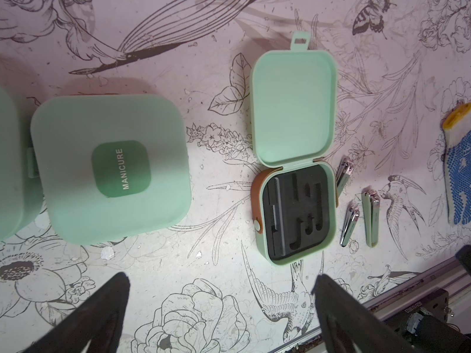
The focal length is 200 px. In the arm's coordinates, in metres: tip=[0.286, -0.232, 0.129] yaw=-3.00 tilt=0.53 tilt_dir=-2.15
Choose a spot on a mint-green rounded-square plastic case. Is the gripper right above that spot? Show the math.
Mint-green rounded-square plastic case: at (110, 142)
Going straight down, the gripper lands at: (182, 217)
Error right in the image: about -0.059 m
Error up in the image: about 0.069 m
Image right, in the arm's axes = (cos(yaw), sin(yaw)) = (cos(-3.00), sin(-3.00)) = (-0.990, -0.141)
Image up, in the arm's axes = (-sin(yaw), cos(yaw)) = (0.141, -0.990)
Move = error right * image right + error up * image up = -0.059 * (-0.990, -0.141) + 0.069 * (0.141, -0.990) = (0.068, -0.060) m
Target = tip + move = (0.286, -0.232) + (0.068, -0.060) = (0.354, -0.292) m
Distance to move = sqrt(0.068^2 + (-0.060)^2) = 0.091 m
Lined up (within 0.02 m)? 0.091 >= 0.02, so no
